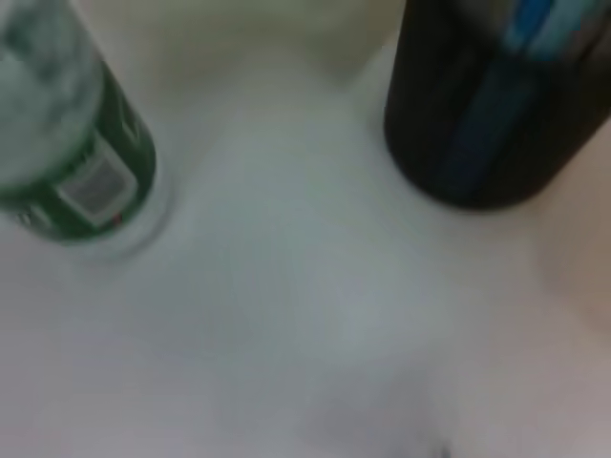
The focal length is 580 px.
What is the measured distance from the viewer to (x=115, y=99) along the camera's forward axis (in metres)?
0.18

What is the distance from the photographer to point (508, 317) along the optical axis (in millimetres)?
231

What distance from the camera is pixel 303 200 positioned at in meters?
0.25

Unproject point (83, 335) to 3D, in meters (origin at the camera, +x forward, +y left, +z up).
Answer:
(0.234, 0.092, -0.042)

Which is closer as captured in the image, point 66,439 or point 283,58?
point 66,439

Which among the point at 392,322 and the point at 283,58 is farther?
the point at 283,58

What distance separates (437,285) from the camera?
0.23 metres

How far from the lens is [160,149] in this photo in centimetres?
25.7

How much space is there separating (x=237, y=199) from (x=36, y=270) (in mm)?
88

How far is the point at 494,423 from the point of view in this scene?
220 millimetres

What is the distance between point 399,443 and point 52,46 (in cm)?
17.5

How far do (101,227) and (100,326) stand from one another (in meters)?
0.05

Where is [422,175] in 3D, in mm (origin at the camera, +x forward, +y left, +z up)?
(231, -44, 22)

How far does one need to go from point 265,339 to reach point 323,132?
3.70 inches

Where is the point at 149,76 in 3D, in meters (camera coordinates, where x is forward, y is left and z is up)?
(0.267, 0.075, 0.071)

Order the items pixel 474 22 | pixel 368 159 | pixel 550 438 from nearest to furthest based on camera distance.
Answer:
pixel 474 22 < pixel 550 438 < pixel 368 159

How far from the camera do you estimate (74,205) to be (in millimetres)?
190

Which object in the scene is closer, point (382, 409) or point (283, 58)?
point (382, 409)

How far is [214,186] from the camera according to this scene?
0.25m

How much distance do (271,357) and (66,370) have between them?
8.1 cm

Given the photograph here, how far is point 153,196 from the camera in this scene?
0.23 m

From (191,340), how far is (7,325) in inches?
2.97

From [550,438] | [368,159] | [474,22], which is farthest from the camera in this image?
[368,159]
